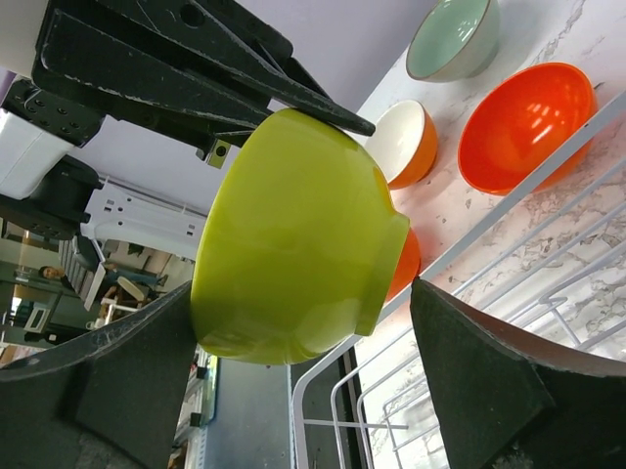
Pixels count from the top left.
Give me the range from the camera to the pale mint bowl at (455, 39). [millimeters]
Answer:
Along the camera's viewing axis, the pale mint bowl at (455, 39) is 471 mm out.
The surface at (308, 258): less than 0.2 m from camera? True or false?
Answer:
true
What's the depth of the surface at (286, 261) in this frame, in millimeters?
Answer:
From the lens, the surface at (286, 261) is about 120 mm away.
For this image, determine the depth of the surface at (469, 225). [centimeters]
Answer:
The depth of the surface at (469, 225) is 39.2 cm.
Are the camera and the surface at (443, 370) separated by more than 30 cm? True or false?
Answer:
false
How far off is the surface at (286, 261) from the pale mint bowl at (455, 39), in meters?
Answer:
The segment joining the pale mint bowl at (455, 39) and the surface at (286, 261) has a length of 0.471 m.
